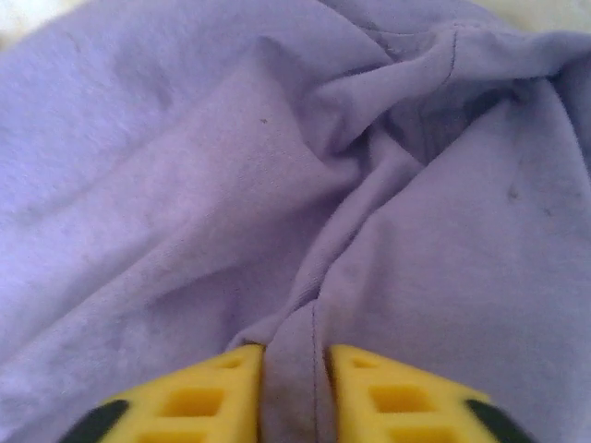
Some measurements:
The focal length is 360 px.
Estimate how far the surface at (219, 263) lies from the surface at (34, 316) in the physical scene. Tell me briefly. Roughly 6.7 cm in a straight line.
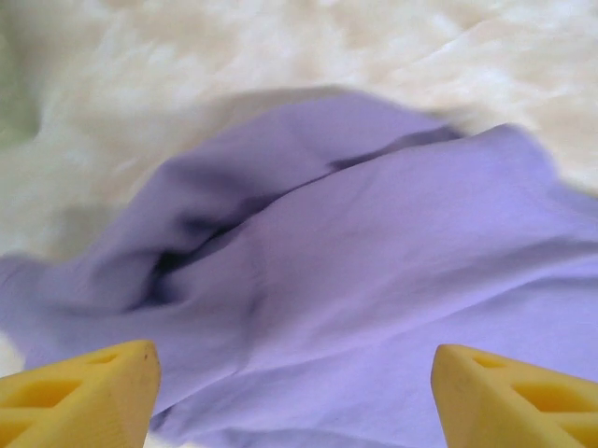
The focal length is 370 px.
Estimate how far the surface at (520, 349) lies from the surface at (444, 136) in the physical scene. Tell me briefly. Roughly 14.0 cm in a straight line.
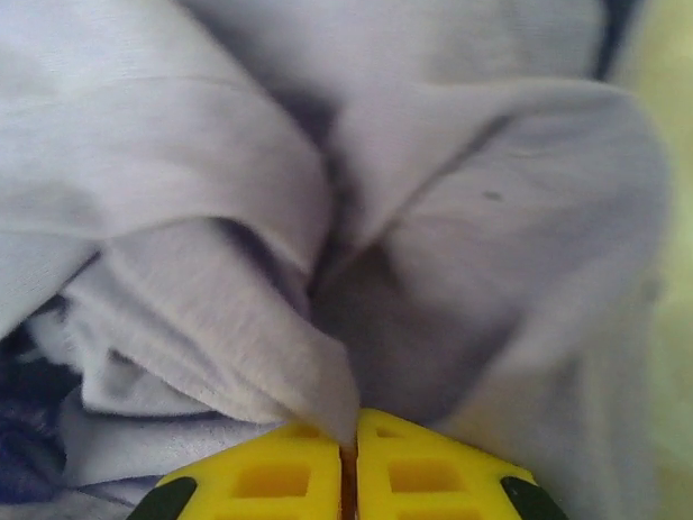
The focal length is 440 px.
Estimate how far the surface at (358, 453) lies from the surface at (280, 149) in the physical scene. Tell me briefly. Roughly 5.3 cm in a straight line.
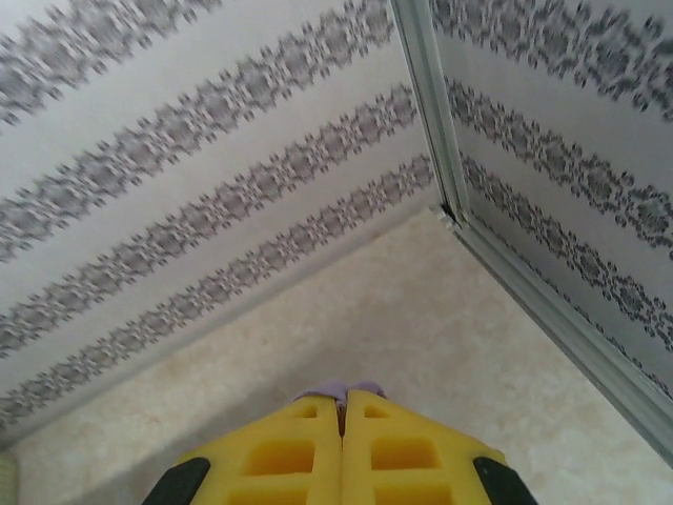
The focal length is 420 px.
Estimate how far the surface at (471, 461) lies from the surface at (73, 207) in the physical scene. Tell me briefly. Roughly 62.8 cm in a straight line.
